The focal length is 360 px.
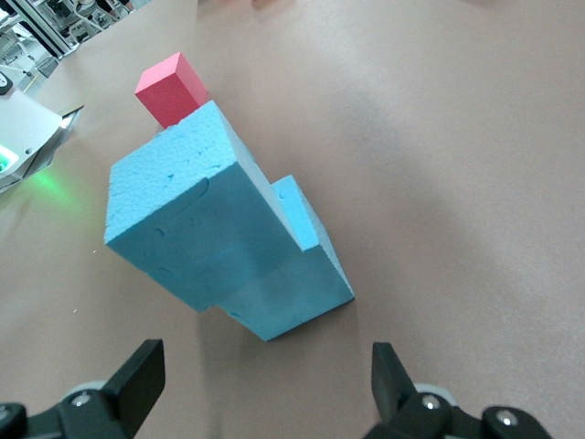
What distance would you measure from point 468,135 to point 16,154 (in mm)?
647

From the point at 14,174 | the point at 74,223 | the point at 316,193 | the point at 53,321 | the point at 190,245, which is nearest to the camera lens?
the point at 190,245

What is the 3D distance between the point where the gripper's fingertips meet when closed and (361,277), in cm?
7.8

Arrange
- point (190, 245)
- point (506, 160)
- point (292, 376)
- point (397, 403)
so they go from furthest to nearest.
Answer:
point (506, 160) → point (292, 376) → point (190, 245) → point (397, 403)

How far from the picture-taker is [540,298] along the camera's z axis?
170 mm

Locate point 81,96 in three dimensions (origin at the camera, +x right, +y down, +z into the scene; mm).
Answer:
(-444, -260, 731)

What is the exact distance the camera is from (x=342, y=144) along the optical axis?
30.1 centimetres

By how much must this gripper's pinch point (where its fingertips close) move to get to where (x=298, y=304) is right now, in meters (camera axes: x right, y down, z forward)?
(0.013, -0.014, 0.030)

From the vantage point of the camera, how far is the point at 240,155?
0.143m

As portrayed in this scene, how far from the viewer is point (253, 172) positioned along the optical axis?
5.93 inches

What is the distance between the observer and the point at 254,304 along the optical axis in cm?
18.4

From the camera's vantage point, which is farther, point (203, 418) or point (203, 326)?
point (203, 326)

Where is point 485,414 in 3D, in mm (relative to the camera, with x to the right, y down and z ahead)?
(53, 54, 97)

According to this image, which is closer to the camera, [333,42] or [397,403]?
[397,403]

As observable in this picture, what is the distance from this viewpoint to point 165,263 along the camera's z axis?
146 mm

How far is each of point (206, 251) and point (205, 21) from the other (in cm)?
70.1

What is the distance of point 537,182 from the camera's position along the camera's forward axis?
0.208 m

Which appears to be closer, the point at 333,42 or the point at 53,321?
the point at 53,321

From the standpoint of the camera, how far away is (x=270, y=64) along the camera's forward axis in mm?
454

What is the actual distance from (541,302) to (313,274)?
11.1cm

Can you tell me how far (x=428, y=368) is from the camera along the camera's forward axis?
0.563 feet

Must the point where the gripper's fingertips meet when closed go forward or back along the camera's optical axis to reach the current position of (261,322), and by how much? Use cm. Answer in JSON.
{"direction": "forward", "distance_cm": 3.3}

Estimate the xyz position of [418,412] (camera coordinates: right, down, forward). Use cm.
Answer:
(3.5, 5.4, 10.0)

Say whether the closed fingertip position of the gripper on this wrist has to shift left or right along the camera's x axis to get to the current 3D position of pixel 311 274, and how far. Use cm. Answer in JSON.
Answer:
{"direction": "right", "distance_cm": 1.9}

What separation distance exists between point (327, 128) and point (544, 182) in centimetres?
17.6

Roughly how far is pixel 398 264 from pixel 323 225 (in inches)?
2.50

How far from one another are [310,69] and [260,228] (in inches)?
12.30
